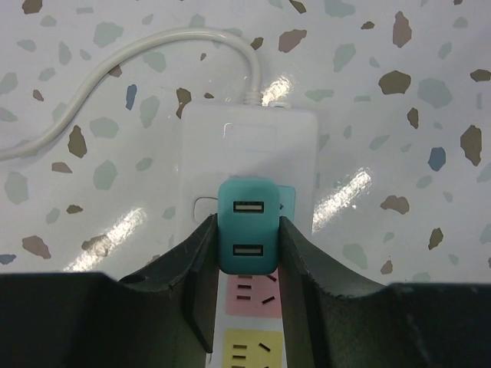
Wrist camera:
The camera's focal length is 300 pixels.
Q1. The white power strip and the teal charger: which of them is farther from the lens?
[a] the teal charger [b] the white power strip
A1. b

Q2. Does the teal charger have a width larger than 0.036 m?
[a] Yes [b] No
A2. b

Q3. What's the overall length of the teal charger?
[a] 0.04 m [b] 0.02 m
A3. a

